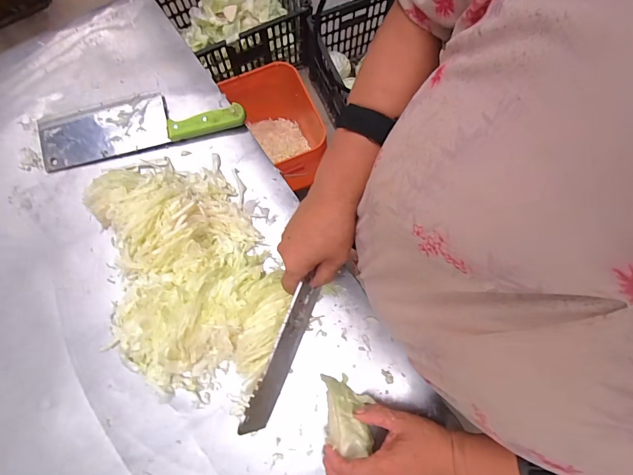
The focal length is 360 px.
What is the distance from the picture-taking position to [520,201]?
0.17 metres

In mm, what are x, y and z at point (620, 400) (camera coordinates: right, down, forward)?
(129, 69, 154)

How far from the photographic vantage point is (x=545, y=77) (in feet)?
0.53

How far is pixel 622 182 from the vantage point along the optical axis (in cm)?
13.5

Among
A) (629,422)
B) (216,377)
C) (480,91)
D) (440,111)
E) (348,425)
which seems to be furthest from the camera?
(216,377)

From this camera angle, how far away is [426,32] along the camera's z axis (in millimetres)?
300

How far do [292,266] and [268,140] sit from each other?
93.0 cm

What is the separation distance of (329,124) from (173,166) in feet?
3.15

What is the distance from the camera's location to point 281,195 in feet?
1.69

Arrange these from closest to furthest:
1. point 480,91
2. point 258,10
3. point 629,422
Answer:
point 629,422 < point 480,91 < point 258,10

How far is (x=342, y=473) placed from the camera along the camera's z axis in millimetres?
391

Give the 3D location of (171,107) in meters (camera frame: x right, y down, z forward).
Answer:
(-0.215, -0.193, 0.537)

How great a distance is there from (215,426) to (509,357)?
382mm

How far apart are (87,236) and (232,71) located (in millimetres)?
976

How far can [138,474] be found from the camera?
0.44 m

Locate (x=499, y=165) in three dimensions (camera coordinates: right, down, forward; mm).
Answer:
(90, -35, 177)

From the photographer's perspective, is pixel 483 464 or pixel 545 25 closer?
pixel 545 25

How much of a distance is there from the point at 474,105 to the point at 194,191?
392mm

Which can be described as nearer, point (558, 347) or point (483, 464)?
point (558, 347)

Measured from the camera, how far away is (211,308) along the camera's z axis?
1.418 feet

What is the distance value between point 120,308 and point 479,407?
422 mm

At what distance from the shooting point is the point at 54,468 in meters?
0.45

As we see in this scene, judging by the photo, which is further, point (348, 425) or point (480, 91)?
point (348, 425)
